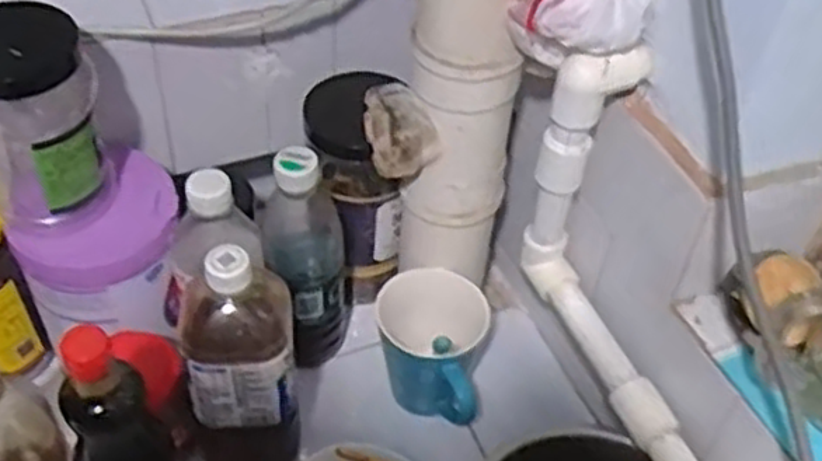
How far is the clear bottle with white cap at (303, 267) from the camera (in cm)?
75.2
